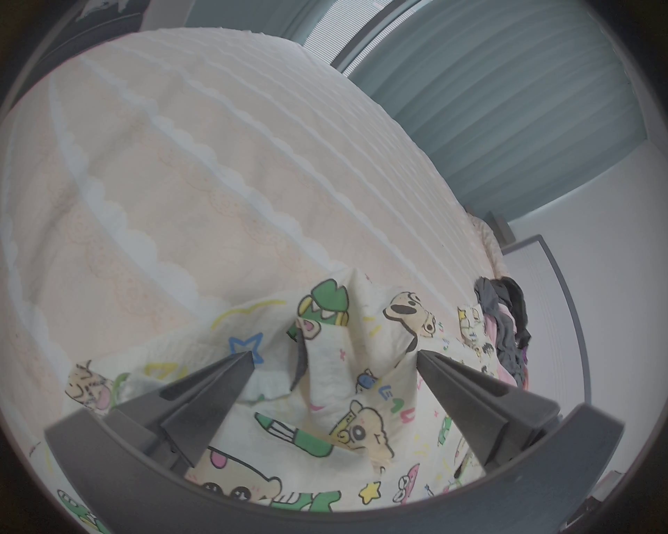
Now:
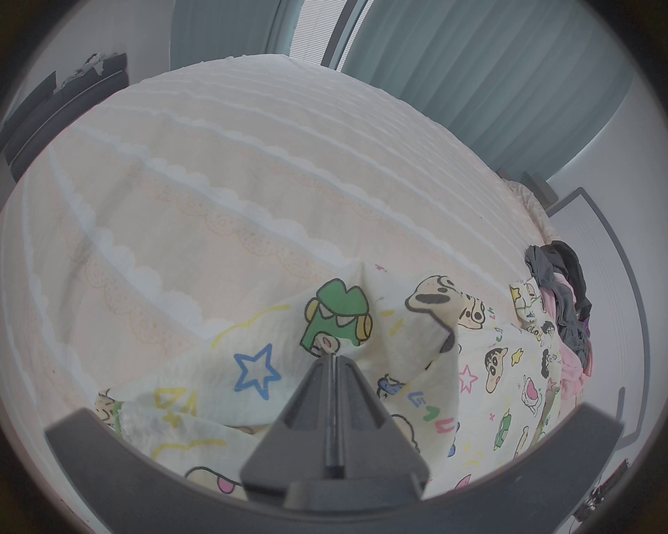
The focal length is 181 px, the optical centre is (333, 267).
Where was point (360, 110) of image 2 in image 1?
[359, 123]
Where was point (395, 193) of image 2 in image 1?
[377, 210]
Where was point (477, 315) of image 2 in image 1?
[429, 326]
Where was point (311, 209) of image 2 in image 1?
[307, 209]
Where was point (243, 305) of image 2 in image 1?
[241, 288]
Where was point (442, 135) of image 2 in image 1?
[423, 163]
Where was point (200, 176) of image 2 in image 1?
[207, 149]
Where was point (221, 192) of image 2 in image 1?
[227, 172]
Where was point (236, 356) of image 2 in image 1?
[230, 339]
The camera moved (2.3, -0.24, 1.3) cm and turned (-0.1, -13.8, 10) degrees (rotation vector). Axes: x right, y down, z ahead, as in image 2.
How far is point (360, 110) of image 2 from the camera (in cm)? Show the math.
Same point in image 1: (359, 123)
Lens distortion: too large to triangulate
Estimated depth ≈ 31.3 cm
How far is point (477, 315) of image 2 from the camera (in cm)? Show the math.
Same point in image 1: (429, 326)
Lens distortion: too large to triangulate
Estimated depth ≈ 13.5 cm
